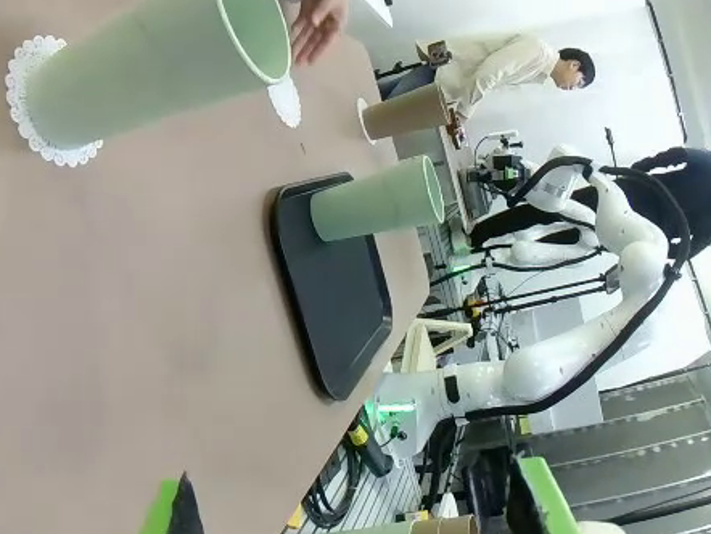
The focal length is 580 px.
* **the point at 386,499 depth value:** 110 cm
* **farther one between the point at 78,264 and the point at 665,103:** The point at 665,103
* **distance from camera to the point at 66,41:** 37 cm
